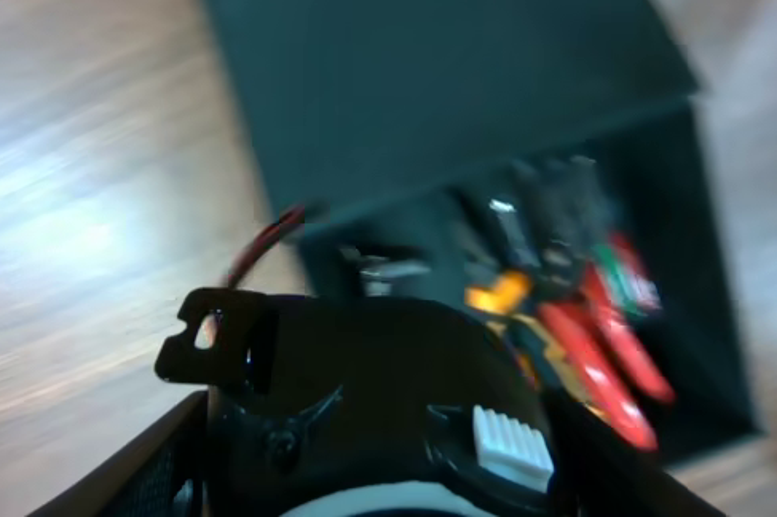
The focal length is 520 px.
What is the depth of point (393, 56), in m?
0.229
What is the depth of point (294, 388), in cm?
7.4
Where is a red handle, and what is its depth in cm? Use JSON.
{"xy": [610, 394], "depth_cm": 26.9}
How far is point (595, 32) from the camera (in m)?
0.222
